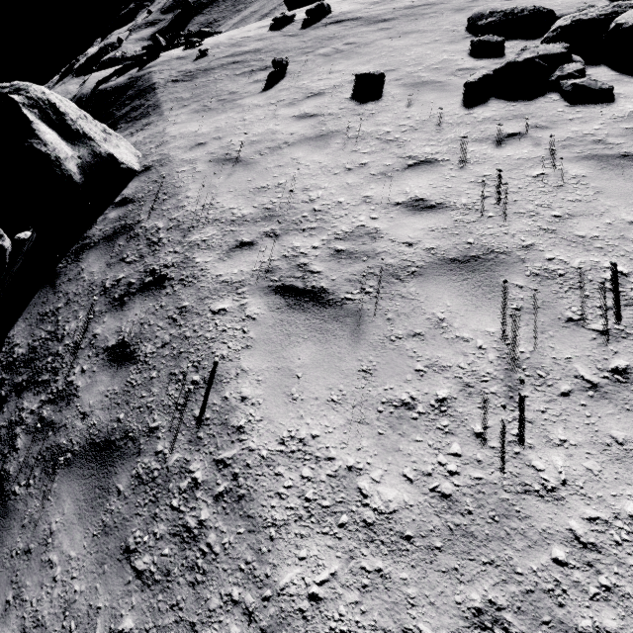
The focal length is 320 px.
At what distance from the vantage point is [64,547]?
9.25ft

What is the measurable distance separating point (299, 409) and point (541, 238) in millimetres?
3049

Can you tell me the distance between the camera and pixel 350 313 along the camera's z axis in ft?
10.5

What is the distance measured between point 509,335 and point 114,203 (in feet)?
24.6

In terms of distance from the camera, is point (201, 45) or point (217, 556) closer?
point (217, 556)

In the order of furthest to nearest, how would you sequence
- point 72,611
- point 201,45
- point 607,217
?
point 201,45
point 607,217
point 72,611

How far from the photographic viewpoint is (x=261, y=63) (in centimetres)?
1032

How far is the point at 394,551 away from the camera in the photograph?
2.03m

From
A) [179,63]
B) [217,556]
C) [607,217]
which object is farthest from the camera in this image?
[179,63]

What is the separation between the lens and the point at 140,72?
1374 cm

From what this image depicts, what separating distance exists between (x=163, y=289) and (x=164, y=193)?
8.80ft

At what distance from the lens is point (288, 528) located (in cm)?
219

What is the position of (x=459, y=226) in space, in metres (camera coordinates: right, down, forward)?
(1.66, -1.05, 3.67)

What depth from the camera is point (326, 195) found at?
182 inches

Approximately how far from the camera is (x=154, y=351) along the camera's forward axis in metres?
3.61

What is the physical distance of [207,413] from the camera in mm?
2891

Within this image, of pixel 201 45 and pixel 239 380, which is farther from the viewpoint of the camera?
pixel 201 45

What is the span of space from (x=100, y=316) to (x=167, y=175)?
3.35 m

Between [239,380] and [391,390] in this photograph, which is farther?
[239,380]

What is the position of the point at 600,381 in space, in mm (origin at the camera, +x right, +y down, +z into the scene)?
(2185, 498, 2432)

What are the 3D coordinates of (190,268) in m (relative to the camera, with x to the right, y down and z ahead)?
(-1.68, -0.64, 4.21)

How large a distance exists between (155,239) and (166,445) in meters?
3.41

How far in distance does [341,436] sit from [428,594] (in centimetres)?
105
